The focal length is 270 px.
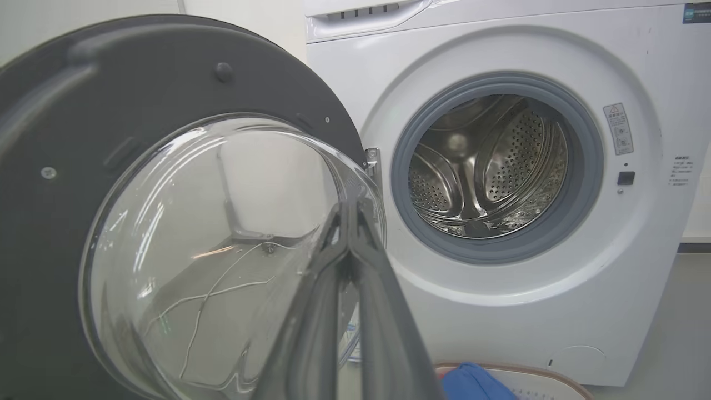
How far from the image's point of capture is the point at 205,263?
0.25m

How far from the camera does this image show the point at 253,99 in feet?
0.89

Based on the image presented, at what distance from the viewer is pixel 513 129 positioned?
76.7cm

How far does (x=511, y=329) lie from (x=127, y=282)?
628 millimetres

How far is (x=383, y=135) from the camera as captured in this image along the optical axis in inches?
19.29

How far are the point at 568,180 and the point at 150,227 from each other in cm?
58.8

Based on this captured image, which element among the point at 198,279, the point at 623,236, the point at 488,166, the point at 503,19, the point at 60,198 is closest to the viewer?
the point at 60,198

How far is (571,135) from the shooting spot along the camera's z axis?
1.390 feet

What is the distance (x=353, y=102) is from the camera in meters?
0.46

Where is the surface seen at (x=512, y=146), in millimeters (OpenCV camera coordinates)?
(460, -130, 782)

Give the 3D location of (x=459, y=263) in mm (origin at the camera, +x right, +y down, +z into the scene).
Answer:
(209, 141, 534)

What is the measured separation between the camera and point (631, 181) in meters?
0.42

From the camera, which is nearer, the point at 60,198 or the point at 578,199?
the point at 60,198

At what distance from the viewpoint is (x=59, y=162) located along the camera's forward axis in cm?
16.5

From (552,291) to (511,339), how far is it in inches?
5.31

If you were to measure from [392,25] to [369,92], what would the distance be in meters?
0.10

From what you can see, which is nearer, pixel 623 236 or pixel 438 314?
pixel 623 236
